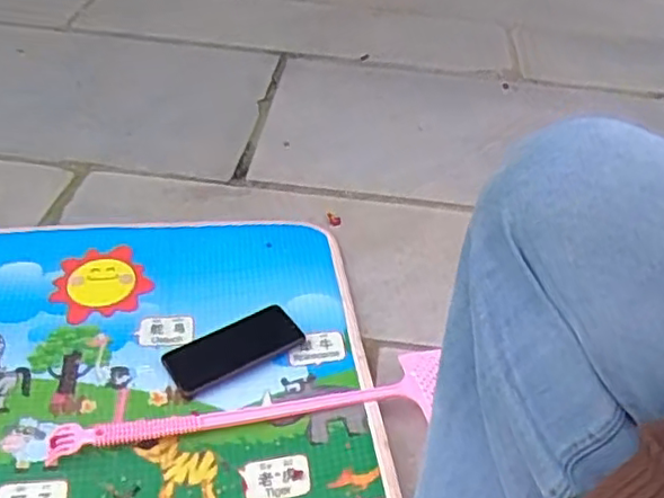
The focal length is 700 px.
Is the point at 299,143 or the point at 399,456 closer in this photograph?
the point at 399,456

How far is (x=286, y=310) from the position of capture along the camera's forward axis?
0.909 metres

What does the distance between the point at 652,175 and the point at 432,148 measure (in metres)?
0.923

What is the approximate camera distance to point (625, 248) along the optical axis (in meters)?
0.369

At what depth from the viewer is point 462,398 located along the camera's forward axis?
0.497 m

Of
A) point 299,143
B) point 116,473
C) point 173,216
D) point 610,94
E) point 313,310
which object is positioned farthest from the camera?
point 610,94

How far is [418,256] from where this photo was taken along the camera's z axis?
3.395 ft

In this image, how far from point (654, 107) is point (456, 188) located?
0.603 m

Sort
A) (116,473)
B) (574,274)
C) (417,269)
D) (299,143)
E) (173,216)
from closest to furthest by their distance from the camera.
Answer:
(574,274)
(116,473)
(417,269)
(173,216)
(299,143)

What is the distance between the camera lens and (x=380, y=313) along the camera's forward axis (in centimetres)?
95.4

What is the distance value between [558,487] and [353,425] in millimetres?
375

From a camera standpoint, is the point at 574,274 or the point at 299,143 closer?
the point at 574,274

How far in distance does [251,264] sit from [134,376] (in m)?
0.244

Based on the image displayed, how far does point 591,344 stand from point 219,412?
493 mm

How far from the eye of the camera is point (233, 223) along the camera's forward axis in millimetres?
1066

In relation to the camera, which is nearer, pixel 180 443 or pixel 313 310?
pixel 180 443

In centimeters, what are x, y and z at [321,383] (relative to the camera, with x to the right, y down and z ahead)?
(-1.2, 15.8, 82.2)

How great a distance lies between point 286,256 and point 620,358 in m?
0.666

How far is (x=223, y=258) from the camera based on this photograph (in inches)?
39.75

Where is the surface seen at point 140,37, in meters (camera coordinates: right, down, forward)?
(-0.437, -0.482, 1.596)

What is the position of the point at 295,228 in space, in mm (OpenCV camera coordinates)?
(-55, -32, 1060)

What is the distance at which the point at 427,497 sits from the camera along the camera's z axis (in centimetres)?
54.4

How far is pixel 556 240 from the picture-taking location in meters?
0.382
